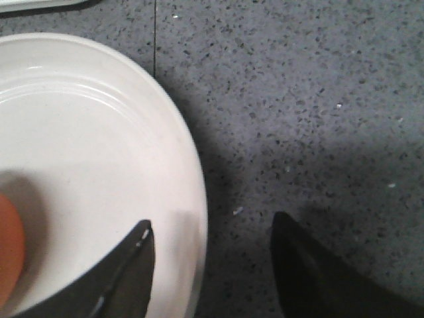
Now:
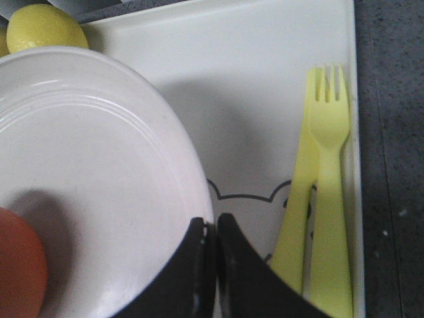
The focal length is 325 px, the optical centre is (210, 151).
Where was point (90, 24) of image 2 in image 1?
out of view
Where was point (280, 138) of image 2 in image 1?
out of view
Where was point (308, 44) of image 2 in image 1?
out of view
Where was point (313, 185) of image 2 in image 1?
out of view
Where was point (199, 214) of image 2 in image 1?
moved
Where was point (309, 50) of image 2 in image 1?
out of view
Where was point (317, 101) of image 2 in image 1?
out of view
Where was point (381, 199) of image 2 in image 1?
out of view
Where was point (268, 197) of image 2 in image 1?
out of view
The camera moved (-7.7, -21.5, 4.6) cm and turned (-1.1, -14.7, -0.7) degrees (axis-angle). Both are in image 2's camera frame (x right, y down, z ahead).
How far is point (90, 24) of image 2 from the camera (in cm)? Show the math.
Same point in image 1: out of view, so can't triangulate
Depth by eye: about 31.9 cm
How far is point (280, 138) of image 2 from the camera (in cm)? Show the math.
Same point in image 1: out of view, so can't triangulate
Depth by eye: about 21.9 cm
